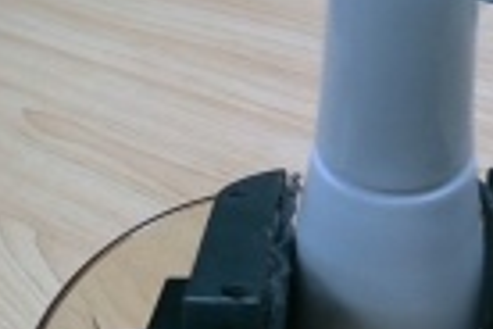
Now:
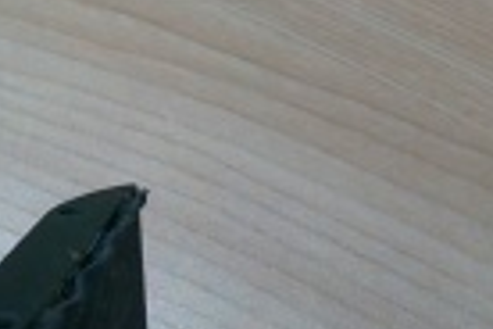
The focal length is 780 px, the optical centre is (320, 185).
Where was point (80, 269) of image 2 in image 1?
on the gripper
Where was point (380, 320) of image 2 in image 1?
out of view
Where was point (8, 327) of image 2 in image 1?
on the gripper
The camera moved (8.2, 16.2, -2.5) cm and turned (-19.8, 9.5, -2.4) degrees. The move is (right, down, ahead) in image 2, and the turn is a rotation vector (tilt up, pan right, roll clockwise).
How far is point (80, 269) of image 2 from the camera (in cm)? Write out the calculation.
Match in image 1: it moves with the camera, so can't triangulate
Depth ≈ 7.9 cm
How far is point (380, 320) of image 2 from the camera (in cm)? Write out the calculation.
Match in image 1: out of view, so can't triangulate
Depth ≈ 15.8 cm
